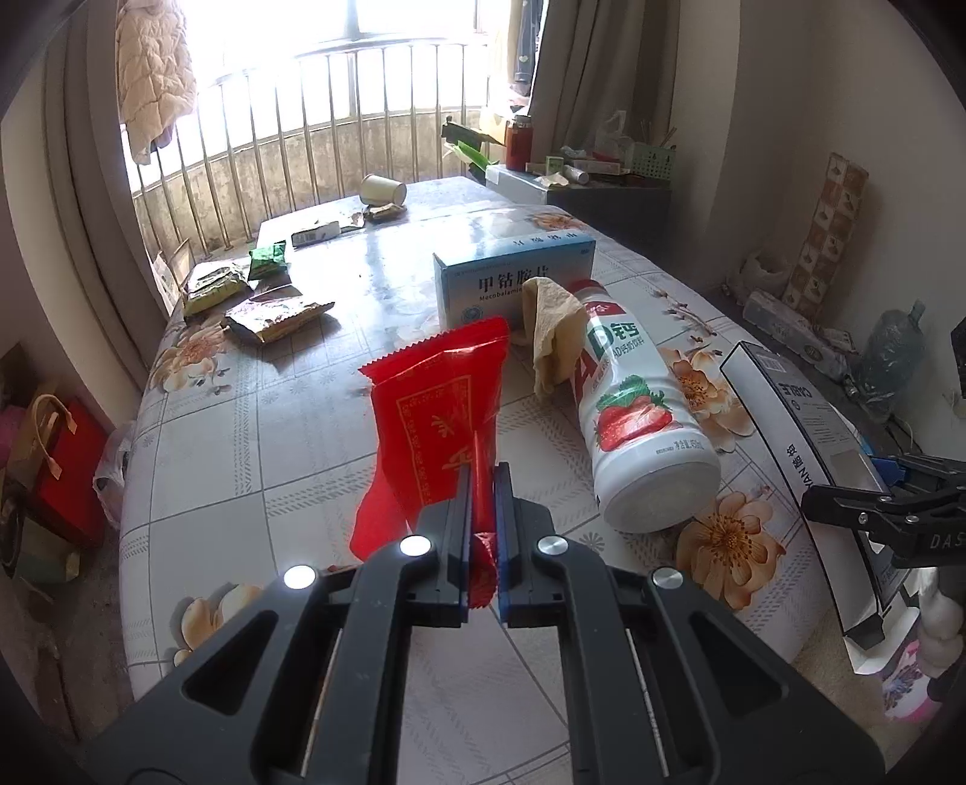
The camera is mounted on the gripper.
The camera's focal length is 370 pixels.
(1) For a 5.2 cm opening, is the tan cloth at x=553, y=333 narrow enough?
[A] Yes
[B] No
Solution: [A] Yes
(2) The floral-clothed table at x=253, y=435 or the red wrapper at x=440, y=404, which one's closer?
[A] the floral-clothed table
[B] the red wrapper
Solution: [B] the red wrapper
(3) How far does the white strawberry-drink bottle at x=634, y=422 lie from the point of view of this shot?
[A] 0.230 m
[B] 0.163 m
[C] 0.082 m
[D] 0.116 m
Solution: [B] 0.163 m
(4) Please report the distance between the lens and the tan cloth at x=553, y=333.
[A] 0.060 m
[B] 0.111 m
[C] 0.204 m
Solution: [C] 0.204 m
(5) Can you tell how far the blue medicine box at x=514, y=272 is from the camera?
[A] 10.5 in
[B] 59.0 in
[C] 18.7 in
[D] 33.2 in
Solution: [A] 10.5 in
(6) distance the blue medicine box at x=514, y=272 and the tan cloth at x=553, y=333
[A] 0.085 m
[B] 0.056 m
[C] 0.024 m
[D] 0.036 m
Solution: [A] 0.085 m
